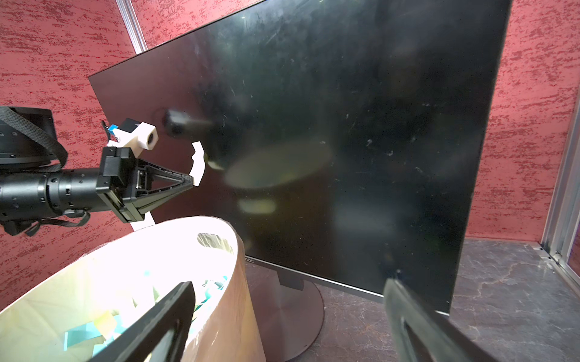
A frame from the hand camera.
The estimated distance from the surface at (416, 187) to the surface at (243, 185) is 23.5 centimeters.
Between the surface at (492, 312) and the surface at (160, 57), the one closer to the camera is the surface at (160, 57).
In this image, the depth of the surface at (416, 187) is roughly 22.0 centimeters.
Between the surface at (192, 253) and the surface at (478, 149), the one that lies farther from the camera is the surface at (192, 253).
